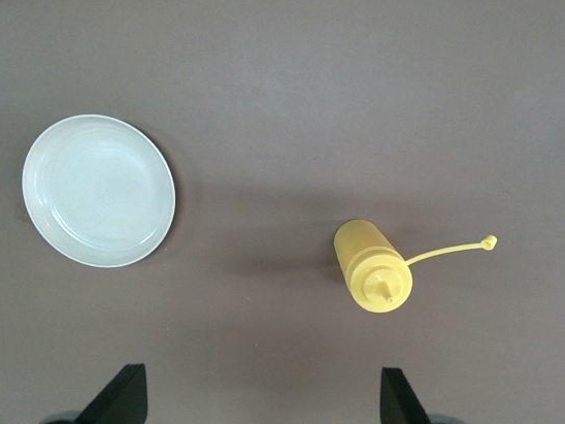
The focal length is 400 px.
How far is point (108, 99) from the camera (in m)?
0.51
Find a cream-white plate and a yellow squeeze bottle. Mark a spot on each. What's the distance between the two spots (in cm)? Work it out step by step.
Cream-white plate: at (99, 194), depth: about 53.2 cm
Yellow squeeze bottle: at (376, 271), depth: about 38.4 cm
Offset in the image plane: about 35.1 cm
Depth offset = 53.2 - 38.4 = 14.8 cm
Straight-line distance = sqrt(offset in the image plane^2 + depth offset^2) = sqrt(35.1^2 + 14.8^2) = 38.1 cm
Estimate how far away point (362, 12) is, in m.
0.49
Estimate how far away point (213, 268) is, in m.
0.56
